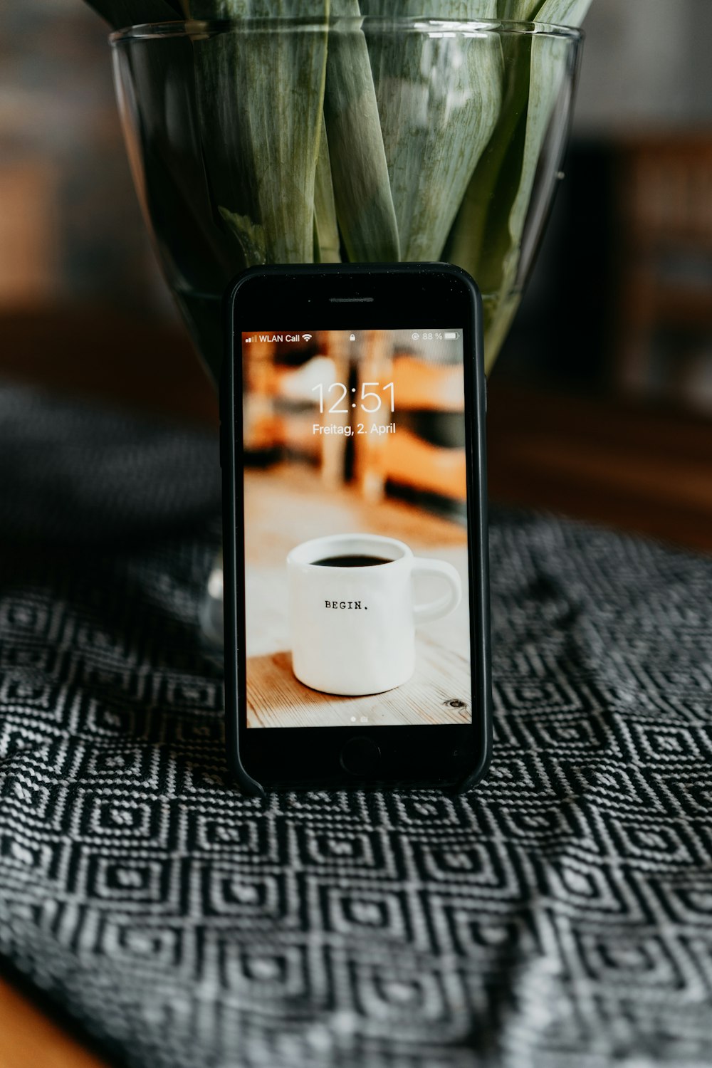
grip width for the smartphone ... 0.07 m
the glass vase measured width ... 0.18 m
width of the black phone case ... 0.07 m
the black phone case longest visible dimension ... 0.14 m
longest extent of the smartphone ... 0.14 m
